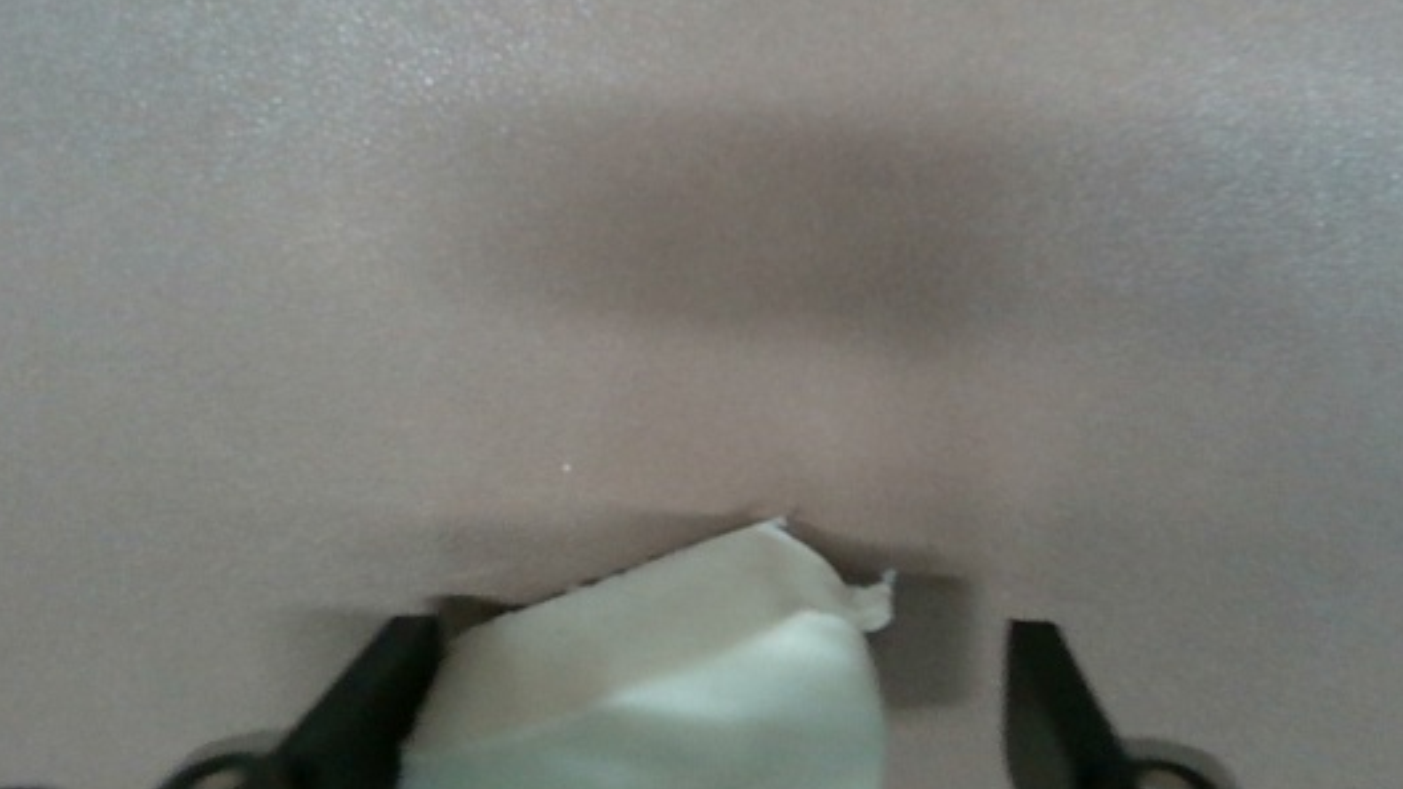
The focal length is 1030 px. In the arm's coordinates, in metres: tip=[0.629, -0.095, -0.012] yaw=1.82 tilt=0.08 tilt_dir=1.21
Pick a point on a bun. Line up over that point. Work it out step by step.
Bun: at (647, 779)
Spot straight below the gripper: (722, 687)
Offset right in the picture ≈ -0.009 m
Offset up in the picture ≈ 0.010 m (as if seen from straight overhead; perspective puts the point's pixel below the landing spot)
Picture right, in the arm's axes = (cos(yaw), sin(yaw)) = (cos(1.82), sin(1.82)) = (-0.247, 0.969)
Picture up, in the arm's axes = (-sin(yaw), cos(yaw)) = (-0.969, -0.247)
Move = offset right · picture right + offset up · picture up = -0.009 · (-0.247, 0.969) + 0.010 · (-0.969, -0.247) = (-0.007, -0.011) m
Target = tip + move = (0.629, -0.095) + (-0.007, -0.011) = (0.622, -0.106) m
Length of the move = √((-0.007)² + (-0.011)²) = 0.013 m
Lined up to begin with (within 0.02 m)? 0.013 < 0.02, so yes
